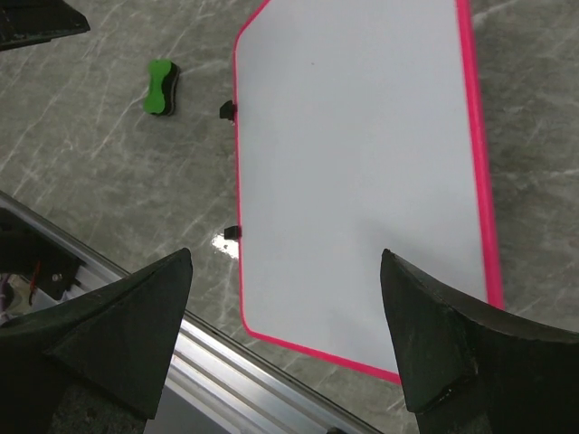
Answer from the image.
Subtracting the depth of the point at x=30, y=359 from that of the point at x=151, y=290 gives 1.9 inches.
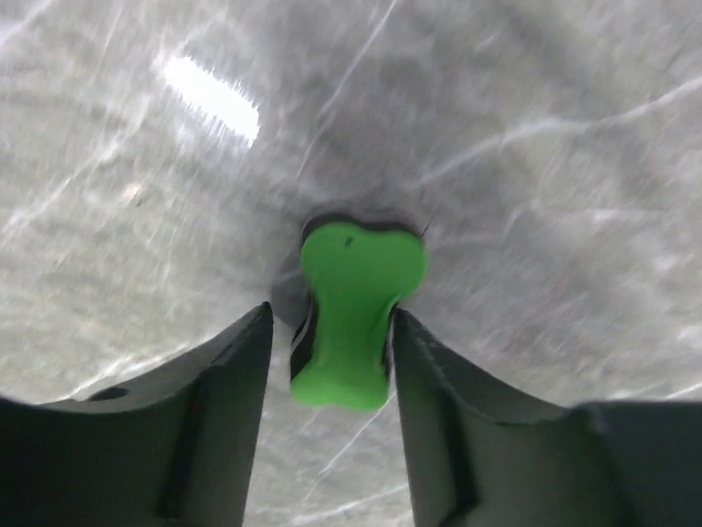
Subtracting the depth of the point at x=317, y=67 from that of the point at x=94, y=339 gives 2.1 inches.
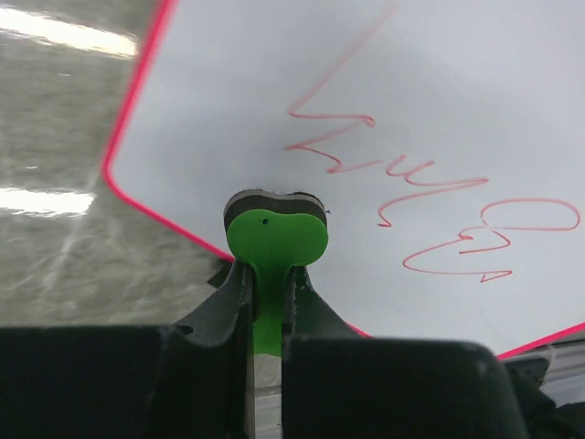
Subtracting the depth of the point at x=529, y=152 from that of the point at x=565, y=410 gives 9.5 inches.
